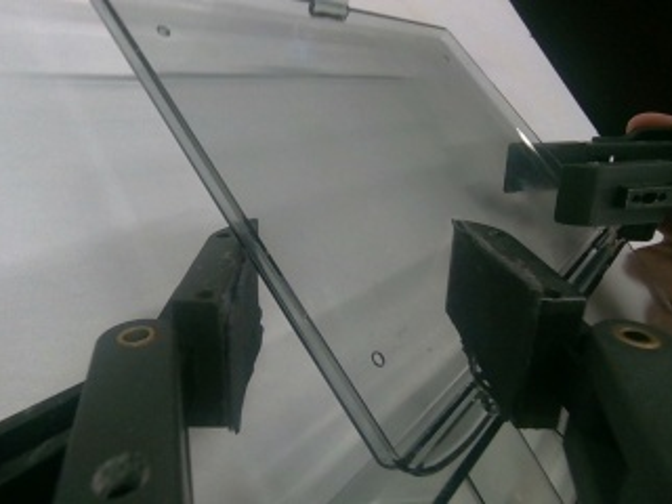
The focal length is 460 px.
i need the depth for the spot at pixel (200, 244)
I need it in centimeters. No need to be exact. 12
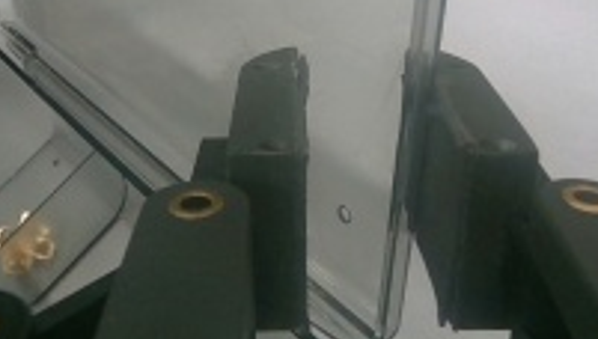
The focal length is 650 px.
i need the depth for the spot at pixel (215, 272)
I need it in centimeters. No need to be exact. 6
